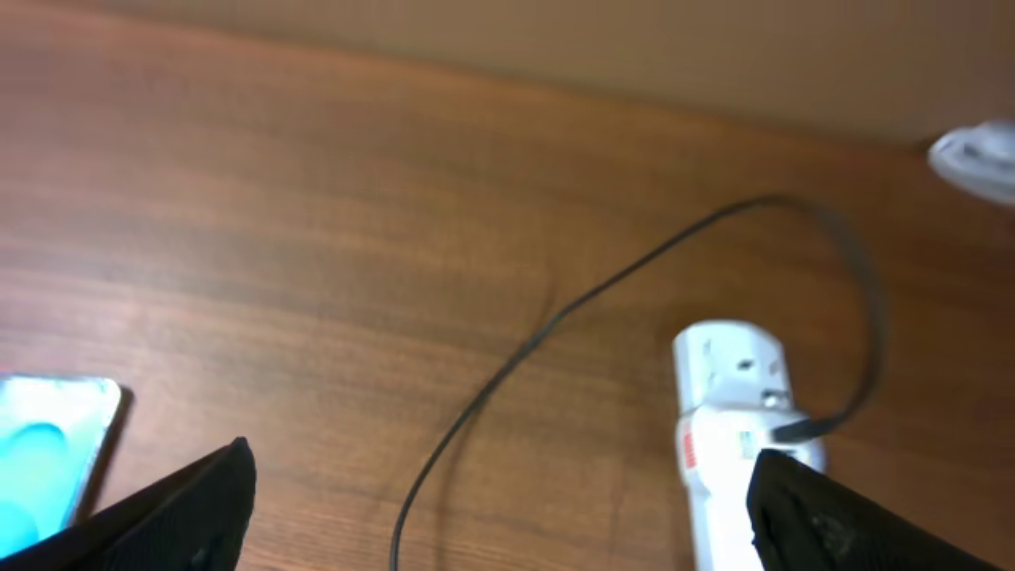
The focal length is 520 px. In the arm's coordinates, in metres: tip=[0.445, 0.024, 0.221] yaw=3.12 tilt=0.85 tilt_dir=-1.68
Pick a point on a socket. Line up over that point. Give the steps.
Socket: at (733, 436)
Spot straight below the gripper: (464, 500)
Gap right in the image: about 0.138 m
Gap up in the image: about 0.031 m
Image right, in the arm's axes = (cos(yaw), sin(yaw)) = (cos(3.12), sin(3.12)) = (-1.000, 0.022)
Image up, in the arm's axes = (-sin(yaw), cos(yaw)) = (-0.022, -1.000)
Move = gap right * image right + gap up * image up = 0.138 * (-1.000, 0.022) + 0.031 * (-0.022, -1.000) = (-0.139, -0.028) m
Goal = tip + move = (0.445, 0.024) + (-0.139, -0.028) = (0.306, -0.004) m
Distance to move = sqrt((-0.139)^2 + (-0.028)^2) = 0.142 m
Already lined up (within 0.02 m)? 0.142 >= 0.02, so no
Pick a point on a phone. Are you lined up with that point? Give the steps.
Phone: at (48, 462)
Spot straight below the gripper: (464, 500)
Gap right in the image: about -0.233 m
Gap up in the image: about 0.017 m
Image right, in the arm's axes = (cos(yaw), sin(yaw)) = (cos(3.12), sin(3.12)) = (-1.000, 0.022)
Image up, in the arm's axes = (-sin(yaw), cos(yaw)) = (-0.022, -1.000)
Move = gap right * image right + gap up * image up = -0.233 * (-1.000, 0.022) + 0.017 * (-0.022, -1.000) = (0.233, -0.022) m
Goal = tip + move = (0.445, 0.024) + (0.233, -0.022) = (0.678, 0.002) m
Distance to move = sqrt(0.233^2 + (-0.022)^2) = 0.234 m
Lined up (within 0.02 m)? 0.234 >= 0.02, so no
